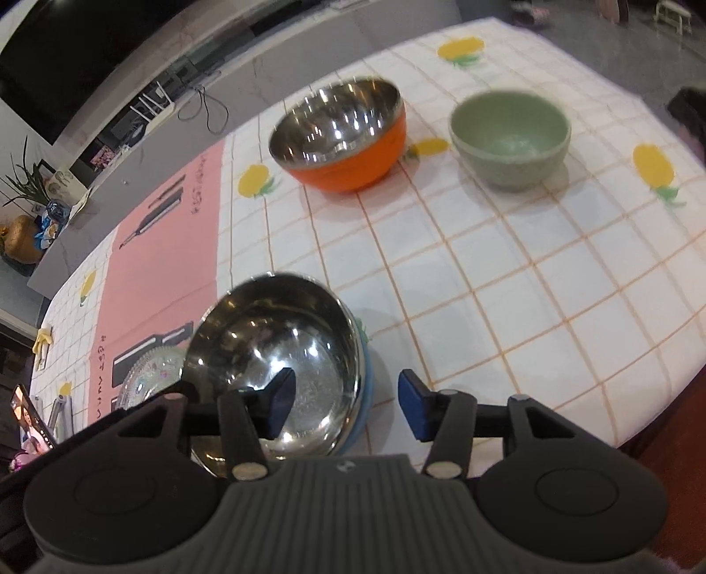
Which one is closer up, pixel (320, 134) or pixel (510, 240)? Pixel (510, 240)
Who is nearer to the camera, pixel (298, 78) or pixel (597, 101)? Pixel (597, 101)
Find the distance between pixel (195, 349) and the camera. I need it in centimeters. 18.3 cm
